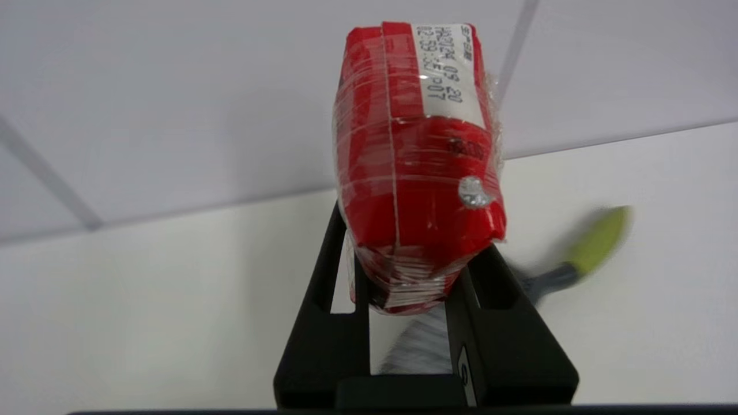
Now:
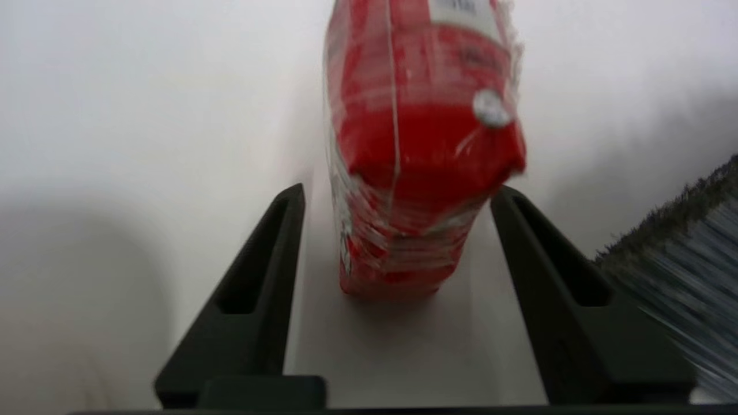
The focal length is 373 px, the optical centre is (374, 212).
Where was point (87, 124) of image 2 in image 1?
[137, 359]
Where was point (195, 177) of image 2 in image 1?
[207, 370]
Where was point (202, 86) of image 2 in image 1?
[195, 316]
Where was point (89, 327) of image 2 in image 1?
out of view
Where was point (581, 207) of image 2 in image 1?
[400, 320]
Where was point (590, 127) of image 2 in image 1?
hidden
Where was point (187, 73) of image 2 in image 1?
[184, 311]
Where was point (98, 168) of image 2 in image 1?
[152, 383]
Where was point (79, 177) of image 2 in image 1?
[144, 391]
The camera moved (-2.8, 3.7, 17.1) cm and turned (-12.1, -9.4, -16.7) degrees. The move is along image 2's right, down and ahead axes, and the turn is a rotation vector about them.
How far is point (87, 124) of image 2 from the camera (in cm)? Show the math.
In image 1: (137, 359)
Lens distortion: small
With the camera's turn undone = (137, 359) rotated by (12.1, 9.4, 16.7) degrees = (205, 211)
Shift in x = 205 - 87 = 118 px
Pixels from centre = 205 - 374 = -169 px
Depth = (focal length * move right - pixels from centre * move ahead) / shift = (373 * (-2.8) - (-169) * 17.1) / 118 = (-1044.4 - (-2889.9)) / 118 = 1845.5 / 118 = 15.6 cm
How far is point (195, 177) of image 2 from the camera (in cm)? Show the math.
In image 1: (207, 370)
Lens distortion: small
With the camera's turn undone = (207, 370) rotated by (12.1, 9.4, 16.7) degrees = (259, 239)
Shift in x = 259 - 195 = 64 px
Pixels from centre = 259 - 374 = -115 px
Depth = (focal length * move right - pixels from centre * move ahead) / shift = (373 * (-2.8) - (-115) * 17.1) / 64 = (-1044.4 - (-1966.5)) / 64 = 922.1 / 64 = 14.4 cm
